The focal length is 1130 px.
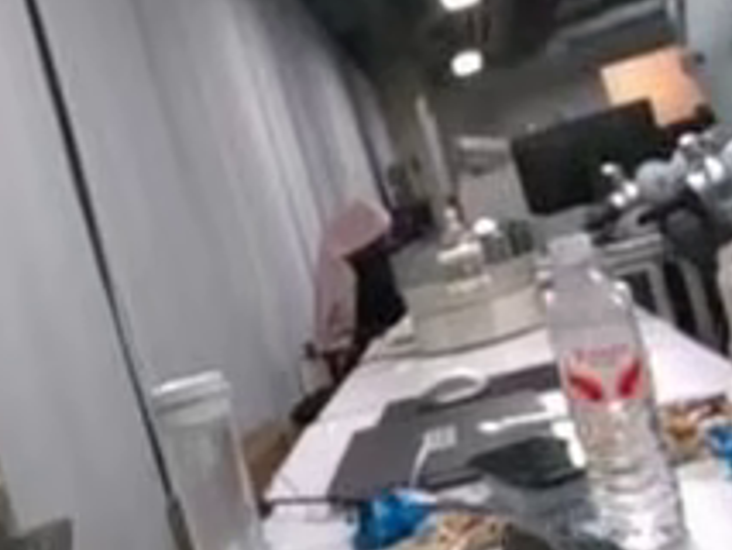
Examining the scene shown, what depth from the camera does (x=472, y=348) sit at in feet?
7.186

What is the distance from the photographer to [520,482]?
101.8 centimetres

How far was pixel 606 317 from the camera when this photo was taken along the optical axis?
835 mm

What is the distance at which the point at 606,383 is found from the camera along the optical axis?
0.828m

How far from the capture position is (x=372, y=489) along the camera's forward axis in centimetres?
116.5

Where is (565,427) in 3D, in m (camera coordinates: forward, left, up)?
(1.193, -0.200, -0.156)

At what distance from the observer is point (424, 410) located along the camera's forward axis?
1588 mm

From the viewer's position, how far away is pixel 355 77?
644.3cm

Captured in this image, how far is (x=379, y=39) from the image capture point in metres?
6.373

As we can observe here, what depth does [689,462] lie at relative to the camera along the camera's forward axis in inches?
39.60
